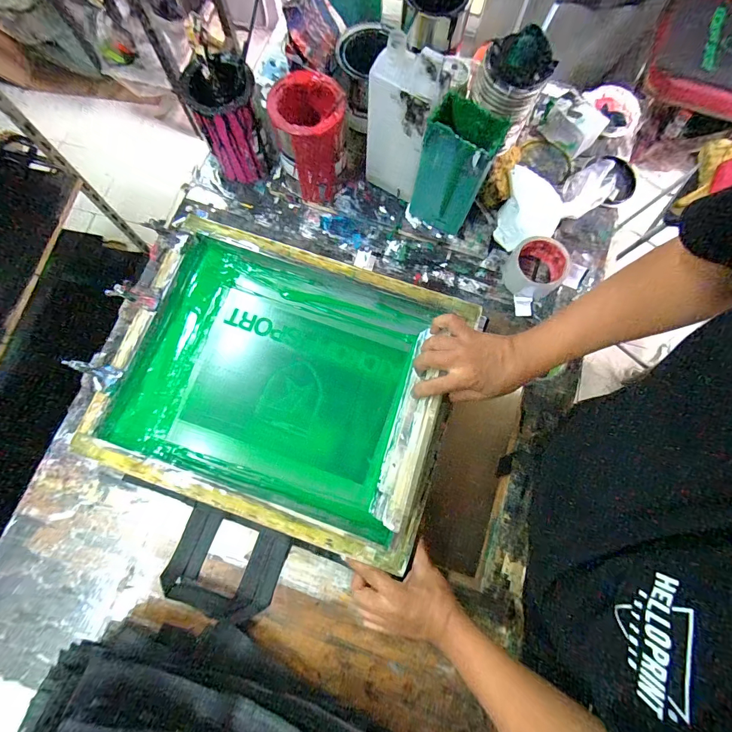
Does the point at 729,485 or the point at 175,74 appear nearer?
the point at 729,485

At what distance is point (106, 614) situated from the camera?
0.509 metres

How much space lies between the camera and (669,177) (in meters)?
1.620

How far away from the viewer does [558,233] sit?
2.137 ft

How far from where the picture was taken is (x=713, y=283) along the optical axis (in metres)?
0.344

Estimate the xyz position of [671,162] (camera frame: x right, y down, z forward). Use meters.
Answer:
(1.361, -0.905, 1.618)

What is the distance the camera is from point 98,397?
0.528 m

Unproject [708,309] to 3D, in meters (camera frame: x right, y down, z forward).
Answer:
(0.337, -0.056, 0.357)

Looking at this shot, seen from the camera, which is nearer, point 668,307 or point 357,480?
point 668,307

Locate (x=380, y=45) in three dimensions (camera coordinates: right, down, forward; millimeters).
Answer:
(23, -496, 562)

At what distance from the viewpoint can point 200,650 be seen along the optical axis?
18.91 inches

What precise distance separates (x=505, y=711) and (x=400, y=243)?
2.056 ft

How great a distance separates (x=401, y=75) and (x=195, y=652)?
785mm

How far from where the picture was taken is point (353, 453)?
55.5cm

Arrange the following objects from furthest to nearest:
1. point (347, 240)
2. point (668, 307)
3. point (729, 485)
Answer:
point (347, 240)
point (729, 485)
point (668, 307)

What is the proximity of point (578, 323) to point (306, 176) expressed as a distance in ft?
1.497

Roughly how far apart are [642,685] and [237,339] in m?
0.579

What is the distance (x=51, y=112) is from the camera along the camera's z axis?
169.3cm

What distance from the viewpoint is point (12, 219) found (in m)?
1.023

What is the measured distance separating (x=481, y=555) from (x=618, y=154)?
0.772 m

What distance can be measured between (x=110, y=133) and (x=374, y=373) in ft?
6.625

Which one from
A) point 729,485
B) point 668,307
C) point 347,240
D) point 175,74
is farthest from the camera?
point 175,74

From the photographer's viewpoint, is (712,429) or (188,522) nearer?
(712,429)
